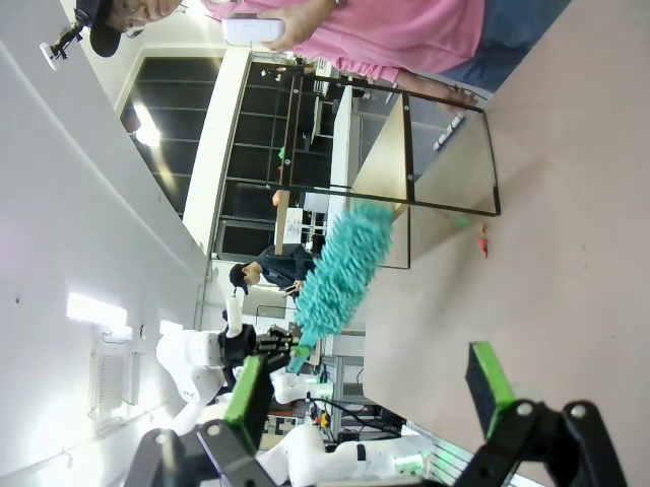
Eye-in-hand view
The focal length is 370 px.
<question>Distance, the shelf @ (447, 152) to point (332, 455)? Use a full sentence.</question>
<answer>The shelf @ (447, 152) and point (332, 455) sit about 79.7 centimetres from each other.</answer>
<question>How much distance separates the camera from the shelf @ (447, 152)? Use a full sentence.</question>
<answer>Looking through the camera, the shelf @ (447, 152) is about 70.2 centimetres away.</answer>
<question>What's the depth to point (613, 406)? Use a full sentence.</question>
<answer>The distance between the lens and point (613, 406) is 24.8 centimetres.</answer>
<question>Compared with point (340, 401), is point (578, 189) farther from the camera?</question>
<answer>No</answer>
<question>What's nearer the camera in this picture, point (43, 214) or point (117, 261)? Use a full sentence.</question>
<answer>Of point (43, 214) and point (117, 261), the shallower in depth is point (43, 214).</answer>
